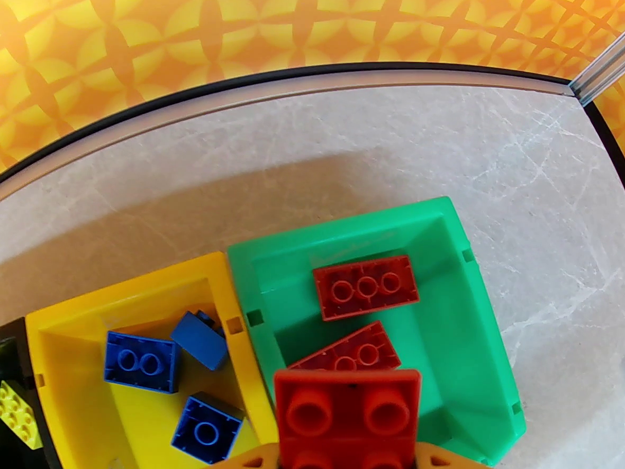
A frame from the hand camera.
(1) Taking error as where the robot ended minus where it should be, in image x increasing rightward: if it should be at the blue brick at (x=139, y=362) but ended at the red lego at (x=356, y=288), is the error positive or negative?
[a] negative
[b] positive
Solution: b
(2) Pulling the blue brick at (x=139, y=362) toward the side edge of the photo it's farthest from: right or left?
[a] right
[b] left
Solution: a
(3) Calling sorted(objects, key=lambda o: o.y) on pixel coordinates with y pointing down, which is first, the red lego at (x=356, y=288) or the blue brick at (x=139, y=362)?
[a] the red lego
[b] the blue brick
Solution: a
